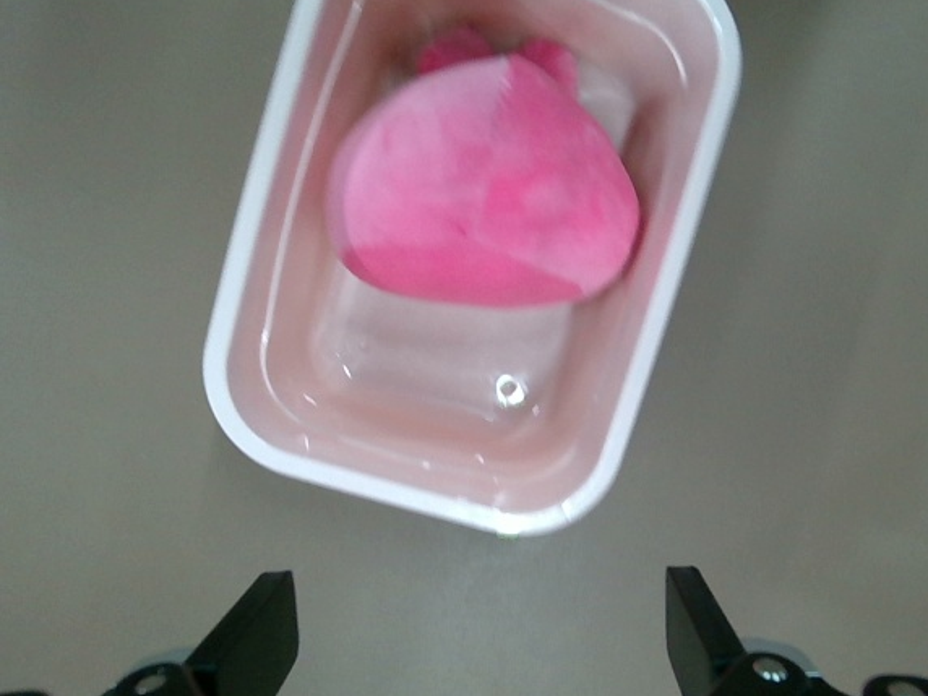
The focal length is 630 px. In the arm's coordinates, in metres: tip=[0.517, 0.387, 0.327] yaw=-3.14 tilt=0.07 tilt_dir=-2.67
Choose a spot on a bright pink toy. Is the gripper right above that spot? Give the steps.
Bright pink toy: pixel (481, 190)
Where the gripper would land: (478, 397)
Error right in the picture ≈ 0.003 m
Error up in the picture ≈ 0.131 m
Picture right, in the arm's axes = (cos(yaw), sin(yaw)) = (cos(-3.14), sin(-3.14)) = (-1.000, -0.002)
Picture up, in the arm's axes = (-sin(yaw), cos(yaw)) = (0.002, -1.000)
Move = error right × picture right + error up × picture up = 0.003 × (-1.000, -0.002) + 0.131 × (0.002, -1.000) = (-0.003, -0.131) m
New position = tip + move = (0.517, 0.387) + (-0.003, -0.131) = (0.514, 0.256) m
Length of the move = √((-0.003)² + (-0.131)²) = 0.131 m
Lined up (within 0.02 m)? 0.131 ≥ 0.02, so no
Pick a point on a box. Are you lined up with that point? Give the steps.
Box: pixel (477, 417)
Where the gripper would land: (478, 397)
Error right in the picture ≈ -0.001 m
Error up in the picture ≈ -0.015 m
Picture right, in the arm's axes = (cos(yaw), sin(yaw)) = (cos(-3.14), sin(-3.14)) = (-1.000, -0.002)
Picture up, in the arm's axes = (-sin(yaw), cos(yaw)) = (0.002, -1.000)
Move = error right × picture right + error up × picture up = -0.001 × (-1.000, -0.002) + (-0.015) × (0.002, -1.000) = (0.001, 0.015) m
New position = tip + move = (0.517, 0.387) + (0.001, 0.015) = (0.518, 0.402) m
Length of the move = √(0.001² + 0.015²) = 0.015 m
Lined up (within 0.02 m)? 0.015 < 0.02, so yes
